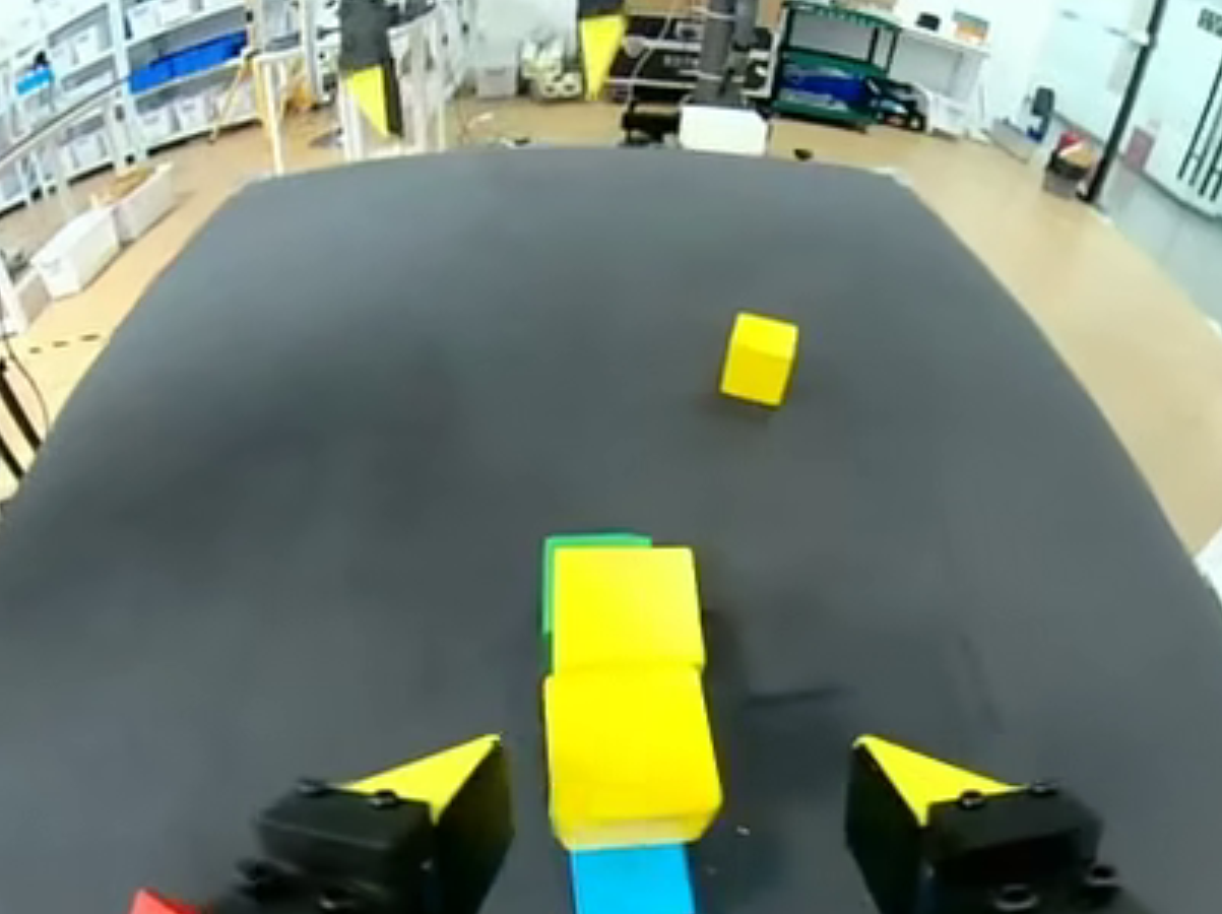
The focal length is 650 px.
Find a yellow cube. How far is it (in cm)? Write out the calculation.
Location: (760, 357)
Opposite edges: (750, 401), (770, 318)
Size in pixels = √((770 − 750)² + (401 − 318)²) = 85 px
True size ≈ 4.3 cm
Depth = focal length × true size ÷ size in pixels = 650 × 4.3 ÷ 85 = 32.9 cm
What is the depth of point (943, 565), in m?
0.265
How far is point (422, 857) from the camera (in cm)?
7.0
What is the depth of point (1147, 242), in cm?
307.8
